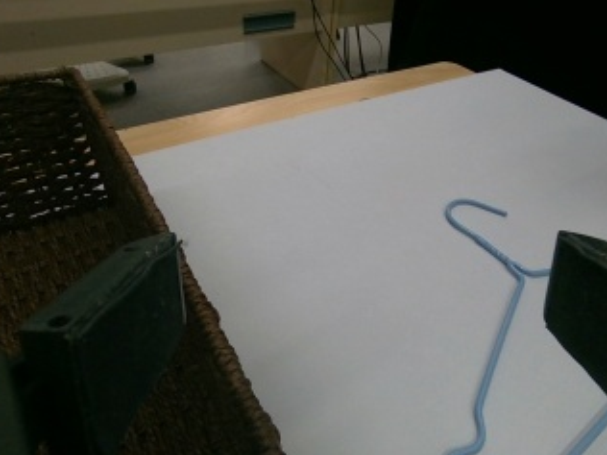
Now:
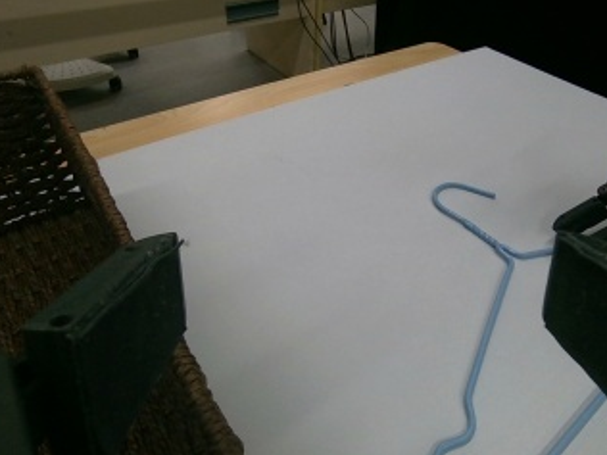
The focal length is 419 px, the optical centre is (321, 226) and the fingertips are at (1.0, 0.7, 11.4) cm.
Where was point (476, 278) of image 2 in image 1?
[487, 293]
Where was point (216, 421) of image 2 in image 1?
[255, 409]
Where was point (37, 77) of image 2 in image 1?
[76, 78]
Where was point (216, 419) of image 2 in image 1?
[255, 407]
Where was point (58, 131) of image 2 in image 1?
[92, 130]
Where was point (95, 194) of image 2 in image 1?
[134, 192]
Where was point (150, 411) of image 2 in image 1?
[169, 406]
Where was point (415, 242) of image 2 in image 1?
[428, 255]
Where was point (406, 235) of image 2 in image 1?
[419, 248]
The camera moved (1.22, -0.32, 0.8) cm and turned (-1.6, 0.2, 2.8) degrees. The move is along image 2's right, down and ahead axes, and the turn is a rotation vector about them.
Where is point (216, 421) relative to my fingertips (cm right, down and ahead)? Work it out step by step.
Match in image 1: (255, 409)
Lens distortion: small
Corrected for the turn = (255, 409) rotated by (1.6, -0.2, -2.8) degrees = (263, 398)
Shift in x = 263 − 216 = 47 px
Pixels from centre = 263 − 321 = -58 px
Depth = (focal length × move right − pixels from centre × move ahead) / shift = (419 × 1.22 − (-58) × 0.8) / 47 = (511.18 − (-46.4)) / 47 = 557.58 / 47 = 11.9 cm
Right of the camera = (x − centre x) × depth / focal length = (216 − 321) × 11.9 / 419 = -3.0 cm
Down from the camera = (y − centre y) × depth / focal length = (421 − 226) × 11.9 / 419 = 5.5 cm
Offset = (right, down, depth) − fingertips = (-3.0, 5.5, 11.9) − (1.0, 0.7, 11.4) = (-4.0, 4.8, 0.5) cm
If I closed now, would that point be between the fingertips? no
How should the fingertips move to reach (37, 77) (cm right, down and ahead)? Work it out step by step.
Match in image 1: (76, 78)
Lens distortion: small
Corrected for the turn = (76, 78) rotated by (1.6, -0.2, -2.8) degrees = (64, 77)
Shift in x = 64 − 37 = 27 px
Pixels from centre = 64 − 321 = -257 px
Depth = (focal length × move right − pixels from centre × move ahead) / shift = (419 × 1.22 − (-257) × 0.8) / 27 = (511.18 − (-205.6)) / 27 = 716.78 / 27 = 26.5 cm
Right of the camera ≈ -18.2 cm
Down from the camera ≈ -9.6 cm
Offset = (right, down, depth) − fingertips = (-18.2, -9.6, 26.5) − (1.0, 0.7, 11.4) = (-19.2, -10.3, 15.1) cm
If I closed now, would that point be between the fingertips? no
